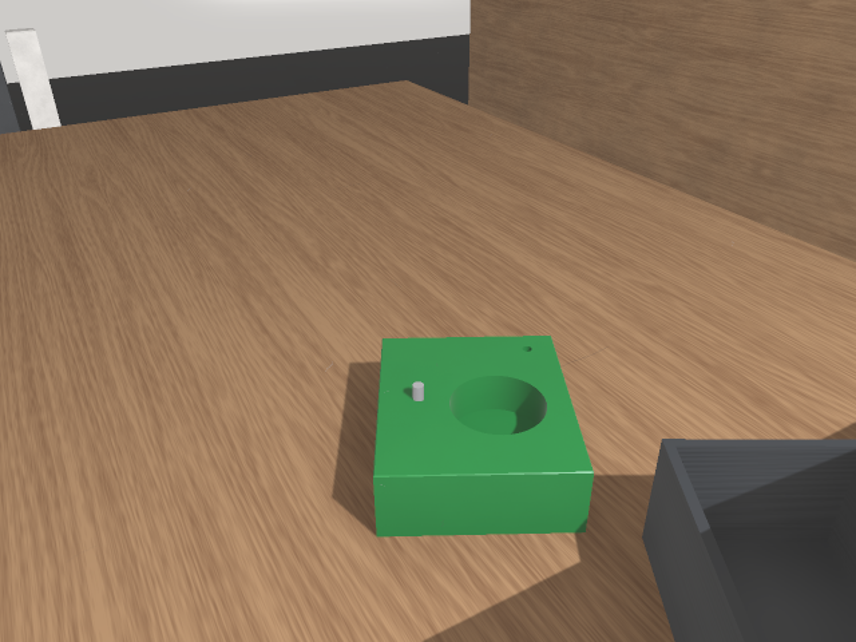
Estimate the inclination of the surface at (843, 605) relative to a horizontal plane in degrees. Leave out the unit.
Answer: 0
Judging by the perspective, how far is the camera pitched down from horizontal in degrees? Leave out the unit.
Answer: 31
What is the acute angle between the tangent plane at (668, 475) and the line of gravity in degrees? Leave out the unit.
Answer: 1
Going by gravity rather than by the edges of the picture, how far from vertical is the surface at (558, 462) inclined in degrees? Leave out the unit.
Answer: 90
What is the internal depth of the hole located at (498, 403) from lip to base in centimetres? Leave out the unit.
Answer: 2
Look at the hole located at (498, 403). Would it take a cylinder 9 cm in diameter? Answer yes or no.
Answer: no
